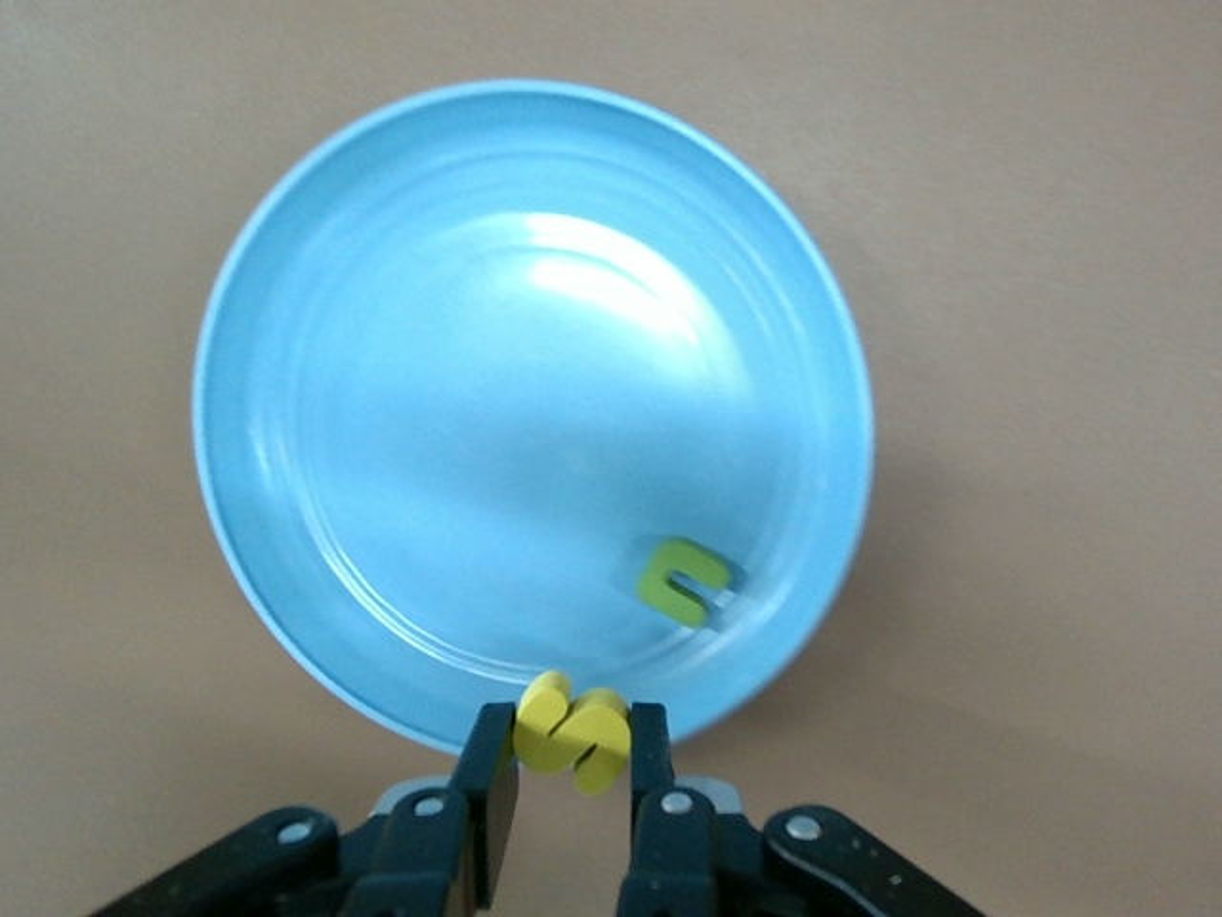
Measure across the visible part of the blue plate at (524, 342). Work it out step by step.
True size ≈ 19.3 cm
Edges: (196, 429), (867, 395)
Apparent size = √((867 − 196)² + (429 − 395)²) = 672 px
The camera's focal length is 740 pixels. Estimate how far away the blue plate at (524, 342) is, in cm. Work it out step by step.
Distance from the camera = focal length × true size / apparent size = 740 × 19.3 / 672 = 21.3 cm
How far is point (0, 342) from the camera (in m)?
0.25
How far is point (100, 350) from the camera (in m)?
0.25
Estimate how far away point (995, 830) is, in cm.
24.4
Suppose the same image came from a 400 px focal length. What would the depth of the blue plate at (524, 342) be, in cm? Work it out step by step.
Distance from the camera = focal length × true size / apparent size = 400 × 19.3 / 672 = 11.5 cm
